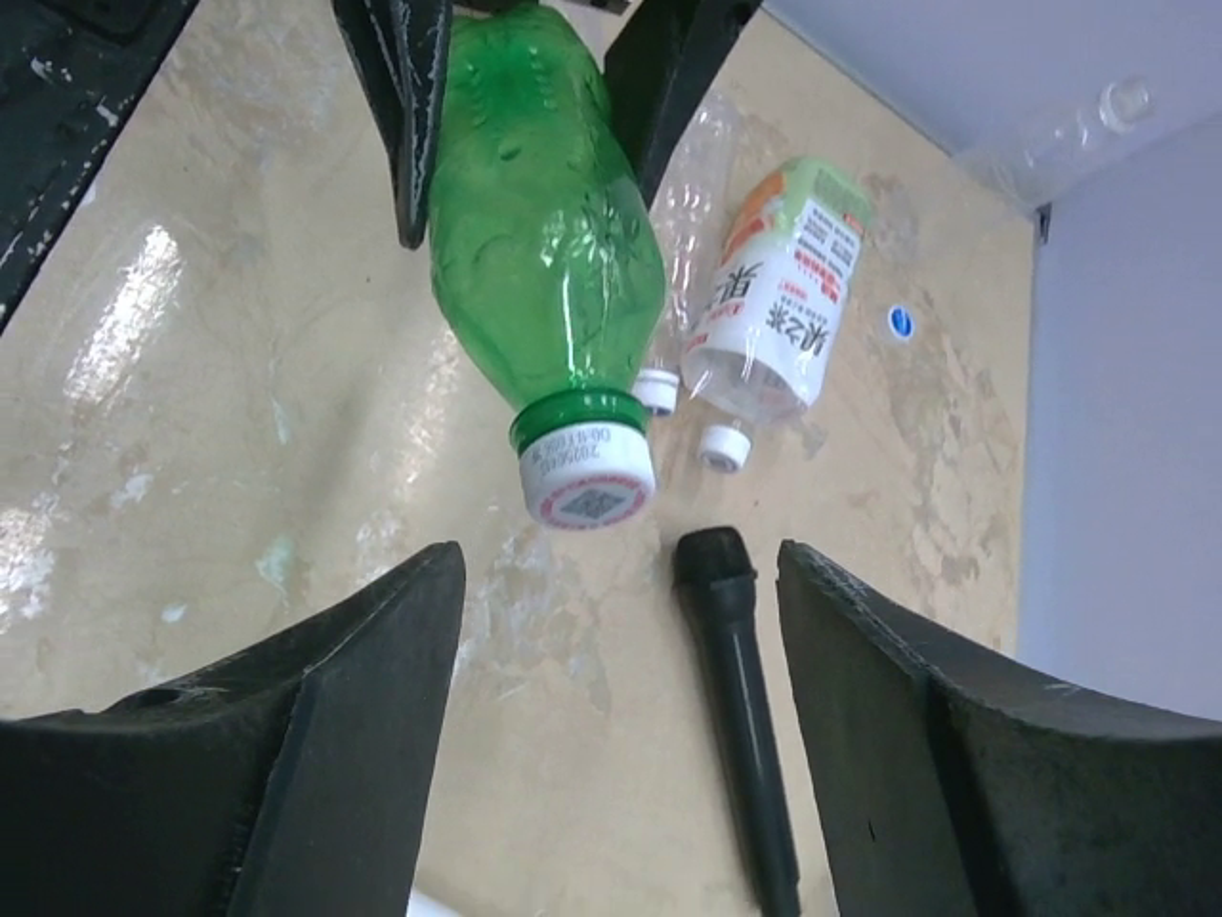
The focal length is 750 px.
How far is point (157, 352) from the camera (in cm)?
35.5
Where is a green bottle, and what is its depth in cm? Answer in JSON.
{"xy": [548, 281], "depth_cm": 17.3}
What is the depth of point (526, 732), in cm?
40.6
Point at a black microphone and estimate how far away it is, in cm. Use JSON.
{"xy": [715, 577], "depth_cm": 43.5}
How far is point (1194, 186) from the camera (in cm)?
67.0
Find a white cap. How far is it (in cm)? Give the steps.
Pixel: (587, 472)
Edge pixels: (524, 489), (649, 462)
Size in the image = sqrt((649 - 524)**2 + (489 - 462)**2) = 128 px
Actual size ~ 2.8 cm
Distance from the camera = focal length * actual size / size in the image = 750 * 2.8 / 128 = 16.4 cm
